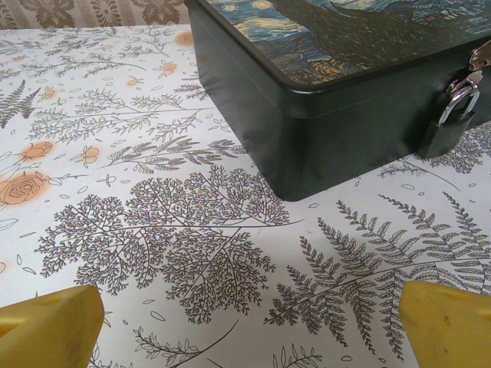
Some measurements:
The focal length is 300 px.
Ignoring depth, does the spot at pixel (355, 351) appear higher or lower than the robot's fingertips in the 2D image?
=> In the 2D image, the spot at pixel (355, 351) appears lower than the robot's fingertips.
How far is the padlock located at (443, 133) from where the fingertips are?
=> Something like 7.0 in.
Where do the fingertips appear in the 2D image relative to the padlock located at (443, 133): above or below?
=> In the 2D image, the fingertips are below the padlock located at (443, 133).
